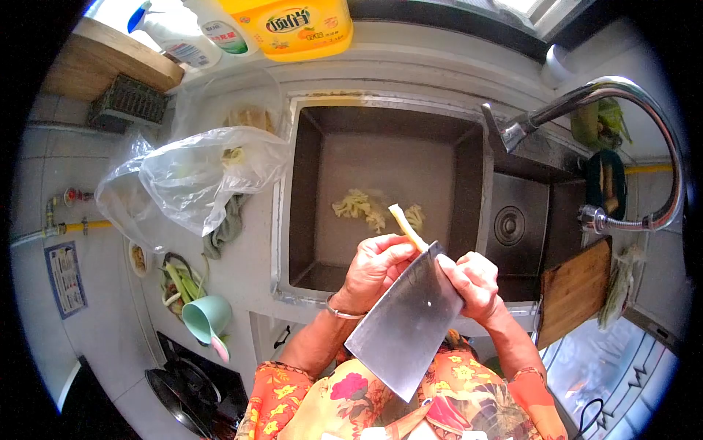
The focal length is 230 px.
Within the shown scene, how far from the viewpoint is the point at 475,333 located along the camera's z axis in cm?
43.3

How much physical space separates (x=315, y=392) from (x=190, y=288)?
460mm

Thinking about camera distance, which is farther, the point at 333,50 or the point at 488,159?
the point at 488,159

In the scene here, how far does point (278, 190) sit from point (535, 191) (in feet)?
2.260

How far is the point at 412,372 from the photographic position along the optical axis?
14.8cm

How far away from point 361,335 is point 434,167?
0.484 metres

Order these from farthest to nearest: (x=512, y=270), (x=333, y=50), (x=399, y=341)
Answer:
1. (x=512, y=270)
2. (x=333, y=50)
3. (x=399, y=341)

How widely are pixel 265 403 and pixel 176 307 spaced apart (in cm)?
45.4

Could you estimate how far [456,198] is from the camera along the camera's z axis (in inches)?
21.06

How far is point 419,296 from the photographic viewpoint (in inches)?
8.12

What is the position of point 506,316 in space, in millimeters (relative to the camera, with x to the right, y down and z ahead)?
(229, 130, 272)

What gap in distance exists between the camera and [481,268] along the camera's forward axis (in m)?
0.258

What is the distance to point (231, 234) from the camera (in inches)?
16.67

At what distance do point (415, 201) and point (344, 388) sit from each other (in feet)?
1.504

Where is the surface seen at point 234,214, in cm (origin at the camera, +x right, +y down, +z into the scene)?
(-24.7, -3.4, 41.4)

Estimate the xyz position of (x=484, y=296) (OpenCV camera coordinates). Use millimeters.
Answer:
(155, 79, 234)

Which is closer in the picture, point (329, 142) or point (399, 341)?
point (399, 341)

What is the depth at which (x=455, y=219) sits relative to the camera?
21.48 inches

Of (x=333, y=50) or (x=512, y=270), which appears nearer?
(x=333, y=50)

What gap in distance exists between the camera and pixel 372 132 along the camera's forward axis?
1.733ft

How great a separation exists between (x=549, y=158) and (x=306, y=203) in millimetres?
607

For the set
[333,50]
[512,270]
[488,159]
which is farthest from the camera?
[512,270]

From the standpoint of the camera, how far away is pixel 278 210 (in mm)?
424
